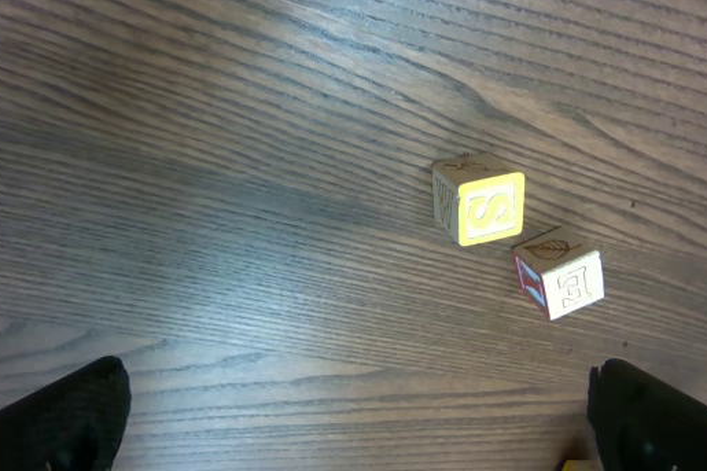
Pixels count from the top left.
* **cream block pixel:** [560, 282]
